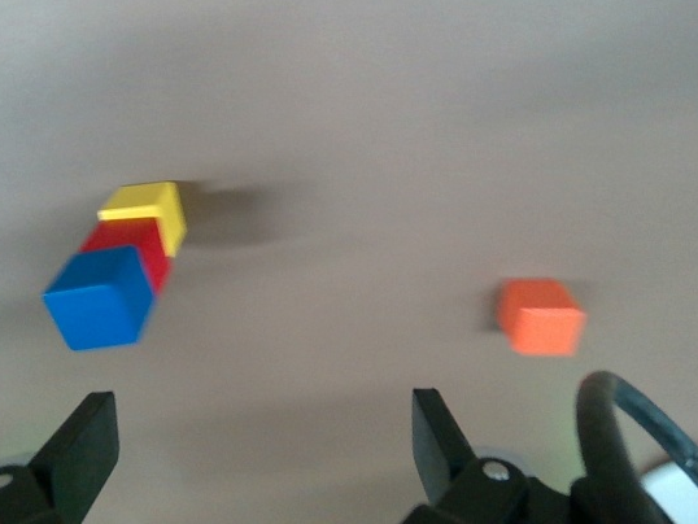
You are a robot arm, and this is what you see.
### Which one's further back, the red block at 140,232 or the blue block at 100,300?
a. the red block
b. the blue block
a

